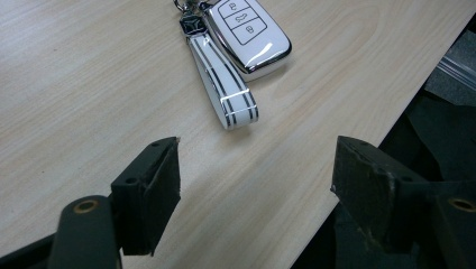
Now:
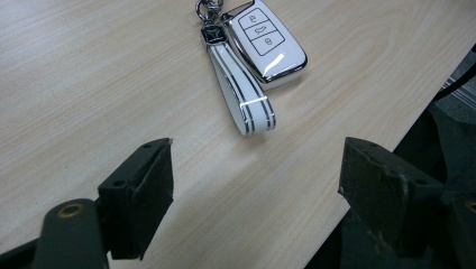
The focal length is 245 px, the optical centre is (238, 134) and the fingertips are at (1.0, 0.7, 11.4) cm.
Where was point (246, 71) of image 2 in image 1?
[227, 63]
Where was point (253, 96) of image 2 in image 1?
[234, 90]
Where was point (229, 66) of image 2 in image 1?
[209, 59]
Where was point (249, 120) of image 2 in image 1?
[230, 114]
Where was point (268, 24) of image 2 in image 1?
[249, 11]
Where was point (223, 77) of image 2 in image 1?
[204, 71]
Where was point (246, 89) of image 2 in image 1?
[227, 82]
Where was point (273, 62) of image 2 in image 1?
[255, 51]
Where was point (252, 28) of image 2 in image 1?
[232, 17]
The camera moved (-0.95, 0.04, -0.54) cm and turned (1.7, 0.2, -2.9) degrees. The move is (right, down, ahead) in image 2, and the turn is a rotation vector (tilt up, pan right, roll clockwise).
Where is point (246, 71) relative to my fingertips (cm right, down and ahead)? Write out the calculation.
In image 1: (227, 63)
Lens distortion: small
Without the rotation = (227, 63) rotated by (-1.7, -0.2, 2.9) degrees = (230, 70)
Disparity in x = 230 - 246 = -16 px
Pixels from centre = 230 - 238 = -8 px
Depth = (focal length × move right - pixels from centre × move ahead) / disparity = (245 × (-0.95) - (-8) × (-0.54)) / (-16) = (-232.75 - 4.32) / (-16) = -237.07 / (-16) = 14.8 cm
Right of the camera = (x - centre x) × depth / focal length = (246 - 238) × 14.8 / 245 = 0.5 cm
Down from the camera = (y - centre y) × depth / focal length = (71 - 134) × 14.8 / 245 = -3.8 cm
From the fingertips = (right, down, depth) - fingertips = (0.5, -3.8, 14.8) - (1.0, 0.7, 11.4) = (-0.5, -4.5, 3.4) cm
Would closing now pinch that exact spot? no
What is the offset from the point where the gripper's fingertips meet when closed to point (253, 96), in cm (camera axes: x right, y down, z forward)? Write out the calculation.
In image 1: (234, 90)
Lens distortion: small
Without the rotation = (234, 90) rotated by (-1.7, -0.2, 2.9) degrees = (235, 97)
Disparity in x = 235 - 253 = -18 px
Pixels from centre = 235 - 238 = -3 px
Depth = (focal length × move right - pixels from centre × move ahead) / disparity = (245 × (-0.95) - (-3) × (-0.54)) / (-18) = (-232.75 - 1.62) / (-18) = -234.37 / (-18) = 13.0 cm
Right of the camera = (x - centre x) × depth / focal length = (253 - 238) × 13.0 / 245 = 0.8 cm
Down from the camera = (y - centre y) × depth / focal length = (96 - 134) × 13.0 / 245 = -2.0 cm
From the fingertips = (right, down, depth) - fingertips = (0.8, -2.0, 13.0) - (1.0, 0.7, 11.4) = (-0.2, -2.7, 1.6) cm
Would closing now pinch that exact spot? no
